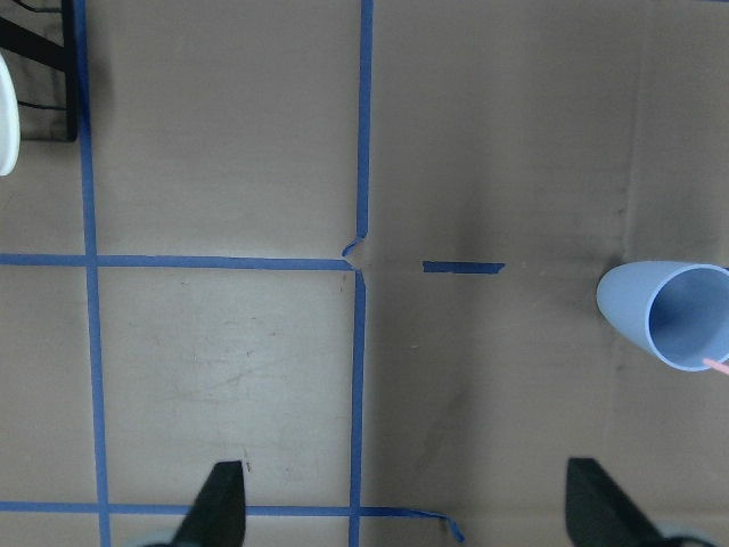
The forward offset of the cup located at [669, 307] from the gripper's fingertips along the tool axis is 12 inches.
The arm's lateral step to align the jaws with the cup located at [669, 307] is 10 inches to the right.
